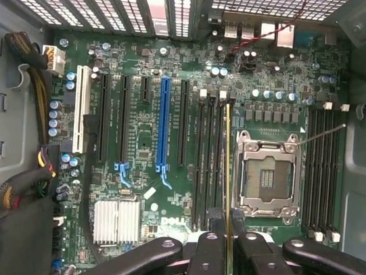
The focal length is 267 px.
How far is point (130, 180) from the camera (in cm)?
28.3
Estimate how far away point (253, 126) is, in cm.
29.7
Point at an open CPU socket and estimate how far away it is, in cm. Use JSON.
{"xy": [268, 175], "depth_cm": 29.7}
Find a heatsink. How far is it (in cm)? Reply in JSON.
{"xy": [117, 220], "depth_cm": 27.6}
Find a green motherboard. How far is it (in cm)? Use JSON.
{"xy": [144, 138], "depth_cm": 28.4}
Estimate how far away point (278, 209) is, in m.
0.298
